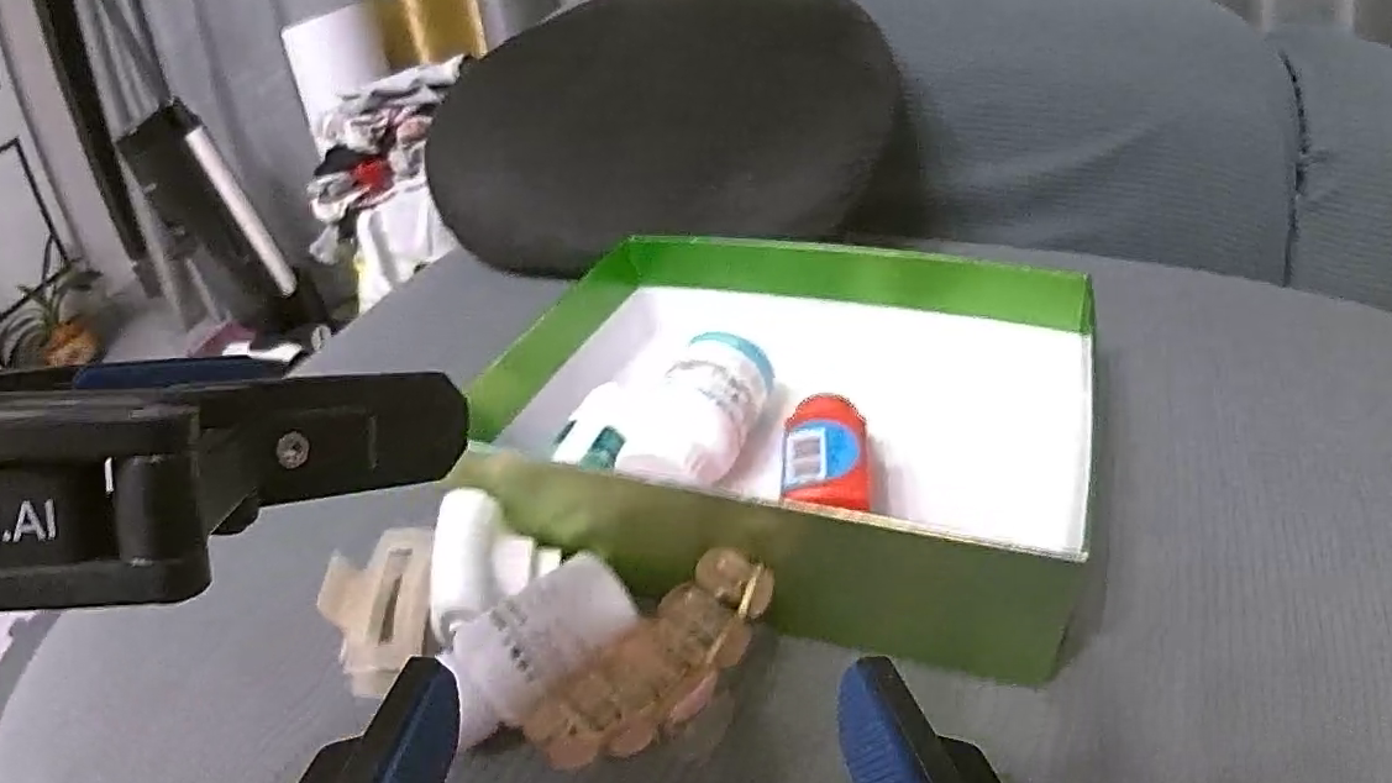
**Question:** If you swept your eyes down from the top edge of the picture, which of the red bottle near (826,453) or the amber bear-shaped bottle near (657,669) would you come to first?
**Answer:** the red bottle

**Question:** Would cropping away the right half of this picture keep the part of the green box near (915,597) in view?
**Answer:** no

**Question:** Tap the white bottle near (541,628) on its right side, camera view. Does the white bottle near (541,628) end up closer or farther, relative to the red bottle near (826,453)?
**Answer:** farther

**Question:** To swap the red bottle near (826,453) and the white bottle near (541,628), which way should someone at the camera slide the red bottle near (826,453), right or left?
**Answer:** left

